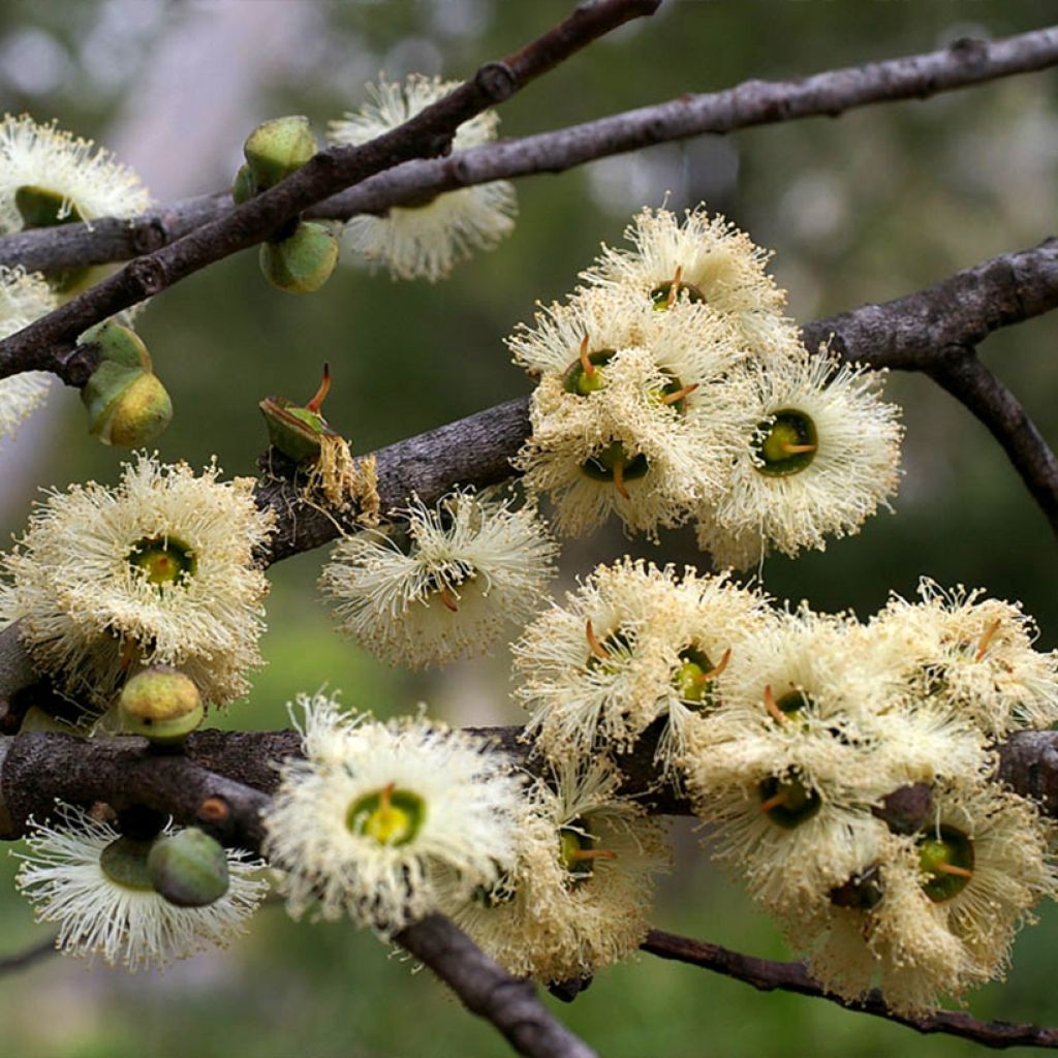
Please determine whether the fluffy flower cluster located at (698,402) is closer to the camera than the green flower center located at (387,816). No
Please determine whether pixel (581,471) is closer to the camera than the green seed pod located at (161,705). No
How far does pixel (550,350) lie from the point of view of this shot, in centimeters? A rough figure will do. Approximately 23 centimeters
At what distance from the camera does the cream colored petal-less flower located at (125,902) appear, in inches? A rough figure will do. Approximately 8 inches
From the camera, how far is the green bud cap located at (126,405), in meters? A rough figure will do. Approximately 0.22 meters
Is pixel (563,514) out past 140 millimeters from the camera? Yes
